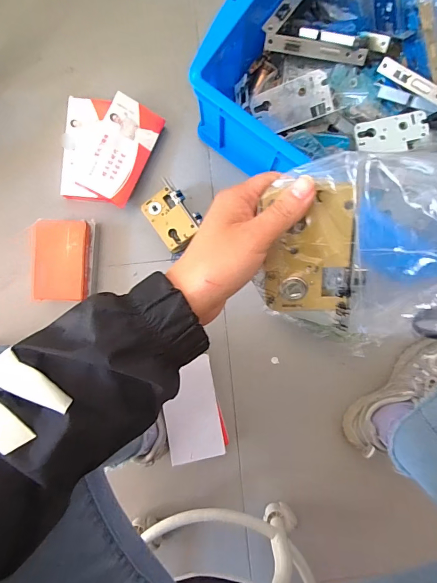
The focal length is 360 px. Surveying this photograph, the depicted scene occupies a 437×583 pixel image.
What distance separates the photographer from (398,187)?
0.205 meters

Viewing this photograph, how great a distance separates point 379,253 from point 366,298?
0.035m

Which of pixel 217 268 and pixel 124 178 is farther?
pixel 124 178

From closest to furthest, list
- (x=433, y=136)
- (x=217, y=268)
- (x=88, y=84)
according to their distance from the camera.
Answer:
(x=217, y=268), (x=433, y=136), (x=88, y=84)

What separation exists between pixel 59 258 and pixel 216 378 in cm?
34.3

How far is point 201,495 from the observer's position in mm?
647

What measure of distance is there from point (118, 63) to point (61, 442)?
68.3 cm

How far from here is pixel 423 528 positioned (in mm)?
668

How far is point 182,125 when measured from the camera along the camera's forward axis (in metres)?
0.646

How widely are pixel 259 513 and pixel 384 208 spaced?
0.617 m

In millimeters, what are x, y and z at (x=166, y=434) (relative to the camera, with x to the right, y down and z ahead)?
(-85, 235, 583)

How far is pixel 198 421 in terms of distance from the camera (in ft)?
1.938

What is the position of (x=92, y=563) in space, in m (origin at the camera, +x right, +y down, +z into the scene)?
(-0.100, 0.216, 0.283)

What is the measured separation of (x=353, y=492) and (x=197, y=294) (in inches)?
26.29

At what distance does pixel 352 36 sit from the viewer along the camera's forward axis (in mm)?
544

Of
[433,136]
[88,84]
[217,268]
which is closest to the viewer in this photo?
[217,268]

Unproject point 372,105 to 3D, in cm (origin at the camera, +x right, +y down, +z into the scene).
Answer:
(25.2, -30.6, 58.4)

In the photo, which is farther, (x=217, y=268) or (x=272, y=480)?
(x=272, y=480)

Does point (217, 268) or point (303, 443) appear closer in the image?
point (217, 268)

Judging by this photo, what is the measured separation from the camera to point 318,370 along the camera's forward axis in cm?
64.9

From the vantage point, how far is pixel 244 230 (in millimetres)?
216

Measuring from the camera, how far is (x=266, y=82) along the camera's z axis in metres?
0.588

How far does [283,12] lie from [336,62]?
114 millimetres
